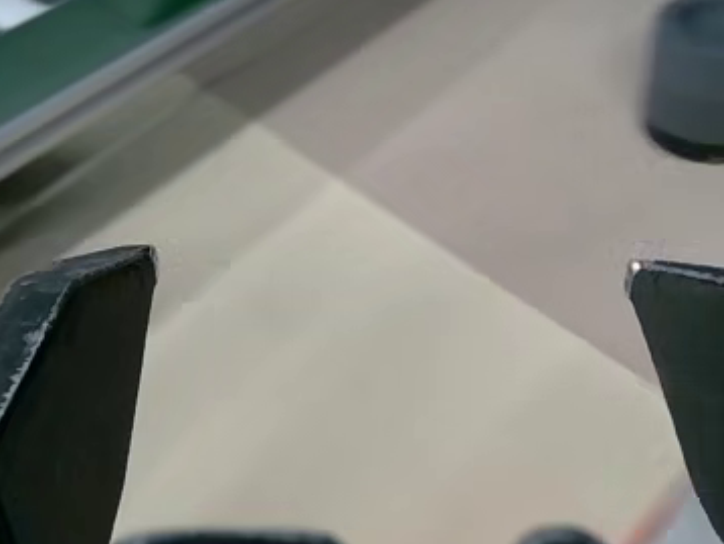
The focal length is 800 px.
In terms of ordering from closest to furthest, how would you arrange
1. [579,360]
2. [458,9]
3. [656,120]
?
1. [579,360]
2. [656,120]
3. [458,9]

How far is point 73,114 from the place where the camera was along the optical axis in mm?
368

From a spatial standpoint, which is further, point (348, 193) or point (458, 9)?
point (458, 9)

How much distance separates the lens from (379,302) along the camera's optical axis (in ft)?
1.08

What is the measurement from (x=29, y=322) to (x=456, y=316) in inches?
10.17

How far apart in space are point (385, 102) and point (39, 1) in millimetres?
558

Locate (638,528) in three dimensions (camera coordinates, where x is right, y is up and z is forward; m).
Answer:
(0.082, -0.076, 0.243)

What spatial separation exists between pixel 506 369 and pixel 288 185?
159mm

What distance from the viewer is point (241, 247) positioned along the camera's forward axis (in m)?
0.37

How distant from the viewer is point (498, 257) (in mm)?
343

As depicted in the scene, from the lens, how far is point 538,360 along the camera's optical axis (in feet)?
0.97

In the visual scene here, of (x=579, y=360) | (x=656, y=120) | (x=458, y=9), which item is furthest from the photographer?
(x=458, y=9)

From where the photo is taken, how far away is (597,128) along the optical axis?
0.40 m

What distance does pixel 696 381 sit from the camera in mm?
91

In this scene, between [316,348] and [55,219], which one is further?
[55,219]

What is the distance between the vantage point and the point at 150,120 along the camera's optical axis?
0.46 metres

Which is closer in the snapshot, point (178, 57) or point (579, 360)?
point (579, 360)

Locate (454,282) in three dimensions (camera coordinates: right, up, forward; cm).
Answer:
(3.8, -0.4, 33.4)

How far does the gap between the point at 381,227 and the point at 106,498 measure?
0.29 metres

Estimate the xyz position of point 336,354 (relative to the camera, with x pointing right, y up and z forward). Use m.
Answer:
(-0.010, -0.032, 0.311)

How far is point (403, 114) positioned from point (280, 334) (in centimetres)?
16.8

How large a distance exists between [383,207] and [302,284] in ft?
0.20

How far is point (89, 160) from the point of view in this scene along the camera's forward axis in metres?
0.43
